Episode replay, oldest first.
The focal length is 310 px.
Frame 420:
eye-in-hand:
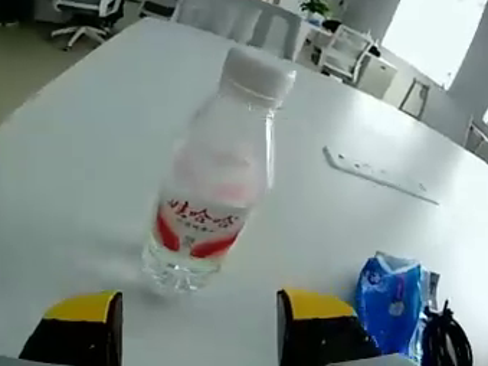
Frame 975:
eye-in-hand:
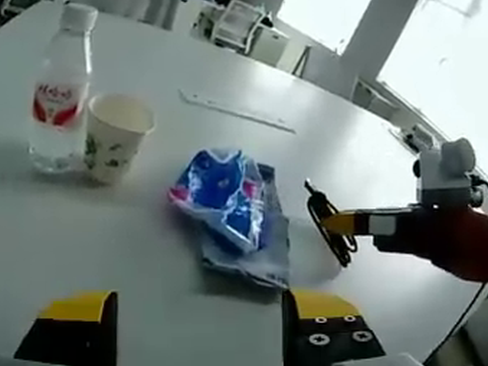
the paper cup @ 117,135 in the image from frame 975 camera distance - 28.0 cm
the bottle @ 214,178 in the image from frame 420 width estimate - 4.6 cm
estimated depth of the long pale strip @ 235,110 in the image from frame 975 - 65.1 cm
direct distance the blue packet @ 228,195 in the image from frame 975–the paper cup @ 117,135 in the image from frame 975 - 13.7 cm
